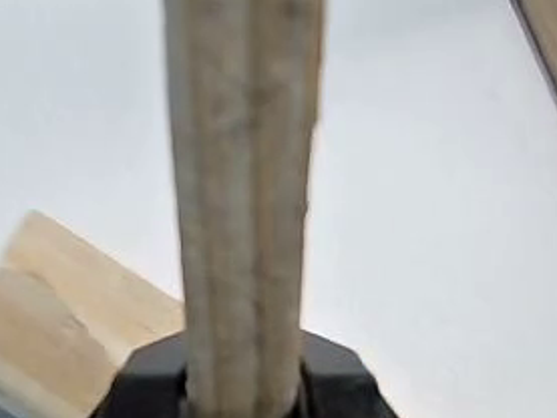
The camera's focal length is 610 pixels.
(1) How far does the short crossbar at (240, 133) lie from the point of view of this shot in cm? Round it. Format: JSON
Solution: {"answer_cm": 5}
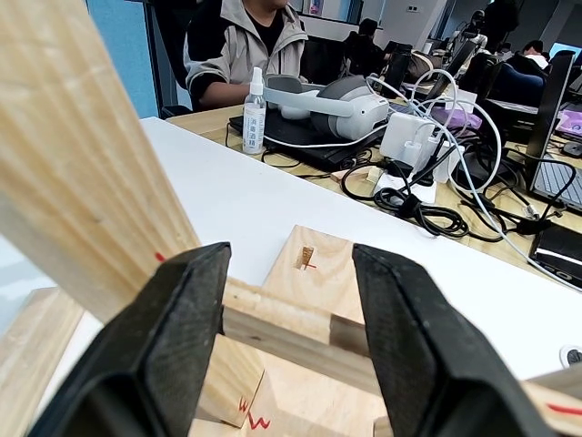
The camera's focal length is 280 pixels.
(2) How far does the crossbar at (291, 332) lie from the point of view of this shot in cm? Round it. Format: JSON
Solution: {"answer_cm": 9}
